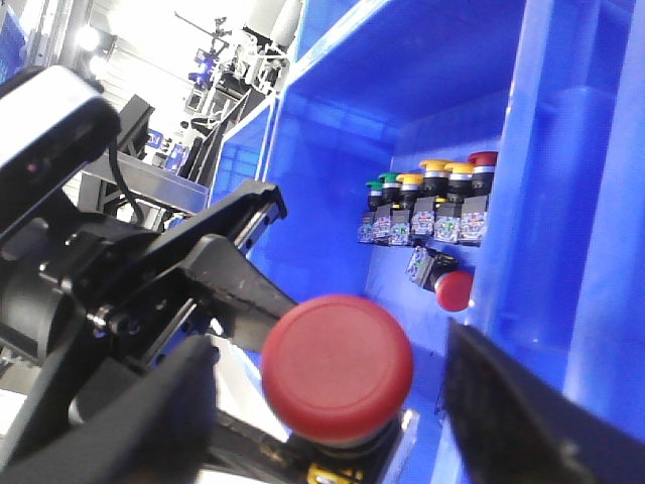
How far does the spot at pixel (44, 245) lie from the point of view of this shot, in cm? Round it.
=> 19 cm
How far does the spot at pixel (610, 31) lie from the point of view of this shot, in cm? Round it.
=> 21 cm
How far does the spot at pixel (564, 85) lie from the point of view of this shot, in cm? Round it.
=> 20 cm
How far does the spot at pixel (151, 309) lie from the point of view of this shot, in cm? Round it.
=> 19 cm
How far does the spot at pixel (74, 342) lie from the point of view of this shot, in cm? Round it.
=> 17 cm
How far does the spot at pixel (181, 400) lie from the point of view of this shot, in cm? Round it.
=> 9 cm
